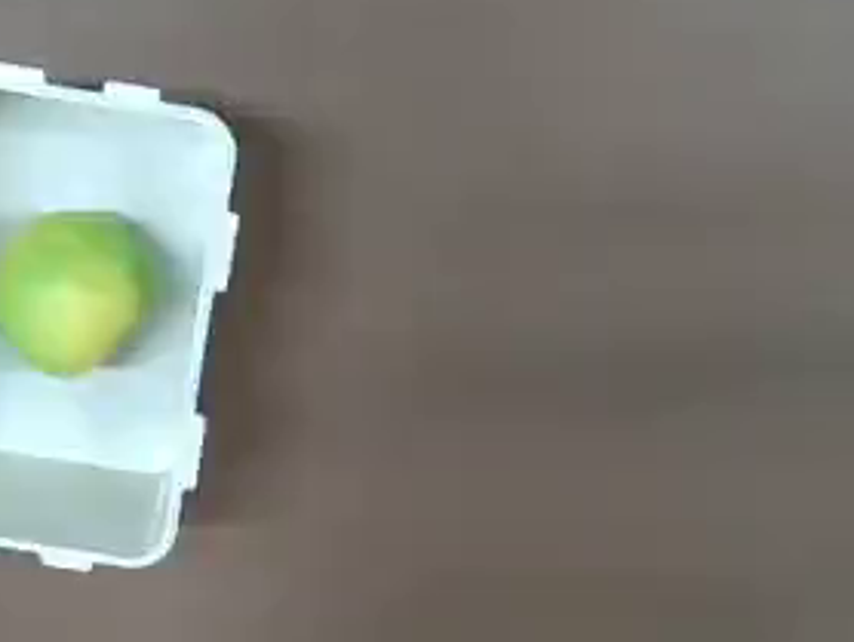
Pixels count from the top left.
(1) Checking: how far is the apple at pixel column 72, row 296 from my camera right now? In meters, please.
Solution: 0.577 m
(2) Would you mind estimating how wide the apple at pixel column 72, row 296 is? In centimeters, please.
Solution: 8.5 cm
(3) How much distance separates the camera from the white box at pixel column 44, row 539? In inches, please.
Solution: 22.4 in
